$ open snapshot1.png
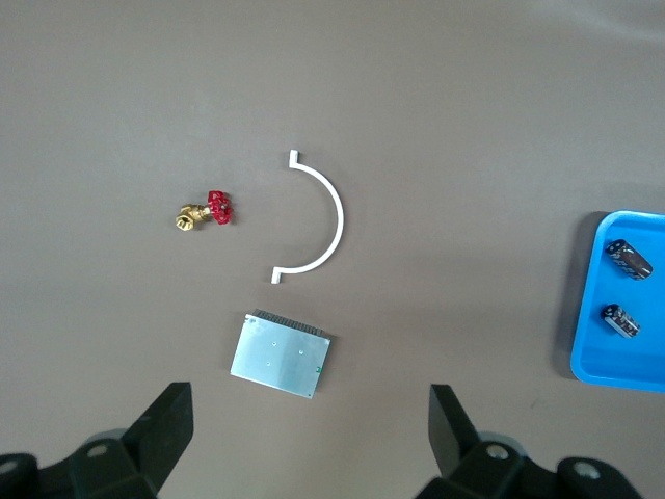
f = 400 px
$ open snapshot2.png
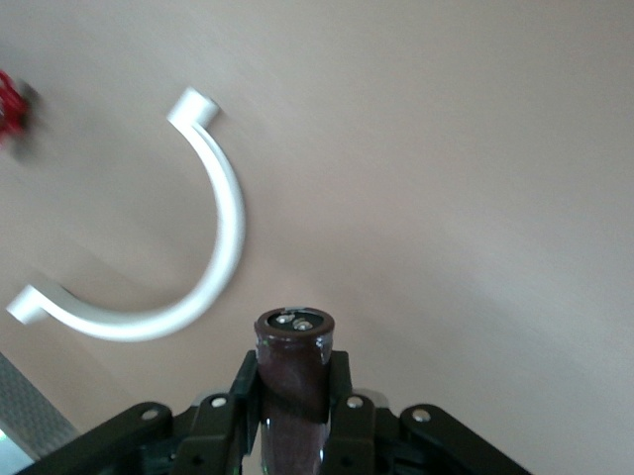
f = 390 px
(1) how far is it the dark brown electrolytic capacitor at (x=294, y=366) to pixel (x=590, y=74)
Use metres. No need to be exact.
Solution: I'd say 0.26 meters.
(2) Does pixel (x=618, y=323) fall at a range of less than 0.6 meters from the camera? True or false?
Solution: True.
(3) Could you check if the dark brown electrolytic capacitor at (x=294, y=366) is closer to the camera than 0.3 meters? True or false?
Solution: True.
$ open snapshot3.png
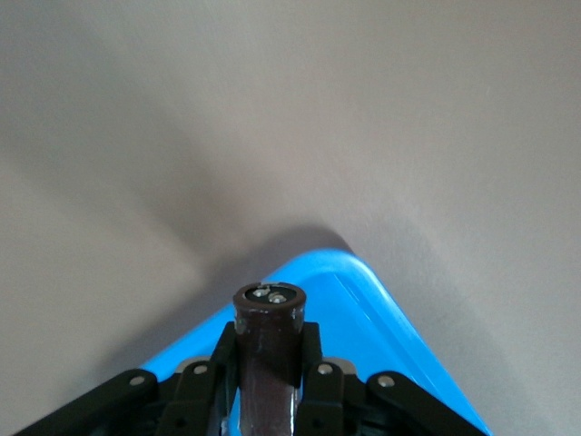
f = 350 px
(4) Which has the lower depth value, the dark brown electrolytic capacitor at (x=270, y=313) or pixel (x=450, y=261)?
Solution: Going with the dark brown electrolytic capacitor at (x=270, y=313).
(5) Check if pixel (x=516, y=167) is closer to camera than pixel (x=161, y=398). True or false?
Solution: False.
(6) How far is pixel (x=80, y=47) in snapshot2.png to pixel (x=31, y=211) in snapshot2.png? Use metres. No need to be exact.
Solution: They're about 0.12 meters apart.
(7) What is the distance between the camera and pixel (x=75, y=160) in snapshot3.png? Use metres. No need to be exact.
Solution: Depth: 0.22 meters.
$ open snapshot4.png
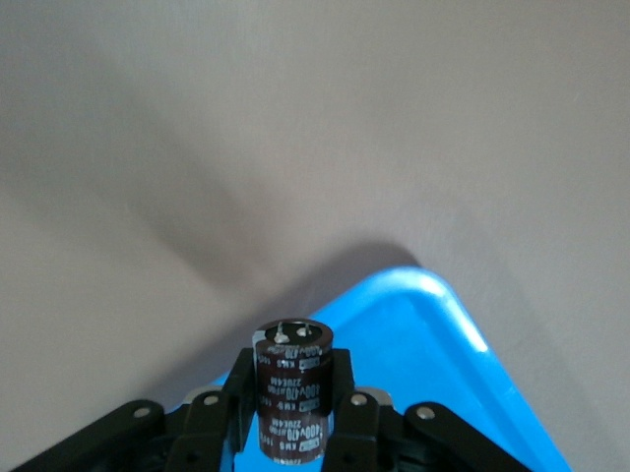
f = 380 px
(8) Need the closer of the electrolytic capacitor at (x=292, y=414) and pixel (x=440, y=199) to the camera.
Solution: It looks like the electrolytic capacitor at (x=292, y=414) is nearer.
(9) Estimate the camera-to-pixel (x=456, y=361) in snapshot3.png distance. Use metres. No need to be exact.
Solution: Approximately 0.27 meters.
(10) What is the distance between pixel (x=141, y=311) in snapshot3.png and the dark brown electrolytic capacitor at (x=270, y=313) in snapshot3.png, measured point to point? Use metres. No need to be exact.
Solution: 0.15 meters or so.
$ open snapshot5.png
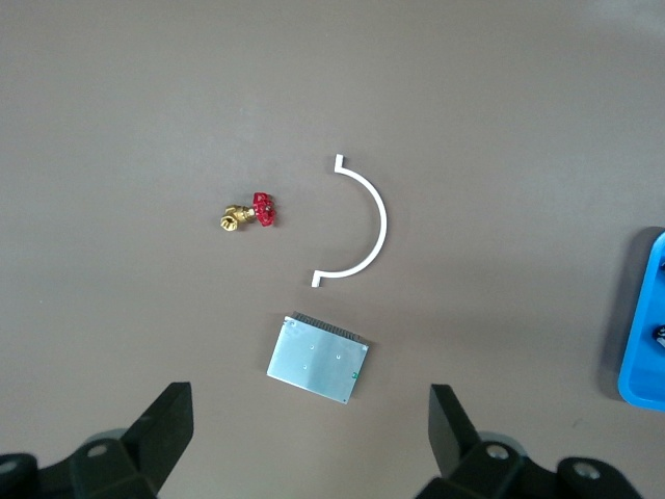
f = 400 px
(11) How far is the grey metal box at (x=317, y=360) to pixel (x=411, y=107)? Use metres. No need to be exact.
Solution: Looks like 0.39 meters.
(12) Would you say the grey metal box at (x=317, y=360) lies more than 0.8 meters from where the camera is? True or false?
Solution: False.
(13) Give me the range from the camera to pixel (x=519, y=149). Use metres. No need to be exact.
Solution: It's about 0.57 meters away.
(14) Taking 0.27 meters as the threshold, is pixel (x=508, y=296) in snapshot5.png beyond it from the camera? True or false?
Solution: True.
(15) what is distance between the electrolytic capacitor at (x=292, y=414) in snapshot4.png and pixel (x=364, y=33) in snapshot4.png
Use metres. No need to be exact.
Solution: About 0.19 meters.
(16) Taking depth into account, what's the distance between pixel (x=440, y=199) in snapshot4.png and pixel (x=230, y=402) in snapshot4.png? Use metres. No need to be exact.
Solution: About 0.17 meters apart.
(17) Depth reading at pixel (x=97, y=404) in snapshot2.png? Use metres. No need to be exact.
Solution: Roughly 0.29 meters from the viewpoint.
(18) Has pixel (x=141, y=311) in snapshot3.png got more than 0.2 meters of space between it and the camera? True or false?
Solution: True.
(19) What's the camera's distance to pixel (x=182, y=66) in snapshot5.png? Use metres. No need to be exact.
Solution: 0.60 meters.
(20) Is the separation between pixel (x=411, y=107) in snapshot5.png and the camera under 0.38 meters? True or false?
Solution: False.
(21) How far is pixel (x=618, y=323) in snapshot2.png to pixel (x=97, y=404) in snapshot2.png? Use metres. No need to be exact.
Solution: It's about 0.39 meters.
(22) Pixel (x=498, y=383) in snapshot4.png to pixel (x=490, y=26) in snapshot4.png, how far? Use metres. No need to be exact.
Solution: Around 0.21 meters.
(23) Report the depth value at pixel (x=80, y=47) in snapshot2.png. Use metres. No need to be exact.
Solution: It's 0.25 meters away.
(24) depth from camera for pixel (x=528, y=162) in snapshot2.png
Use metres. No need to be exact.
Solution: Pixel (x=528, y=162) in snapshot2.png sits about 0.26 meters away.
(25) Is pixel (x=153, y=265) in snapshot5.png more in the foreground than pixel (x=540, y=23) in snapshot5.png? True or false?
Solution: False.
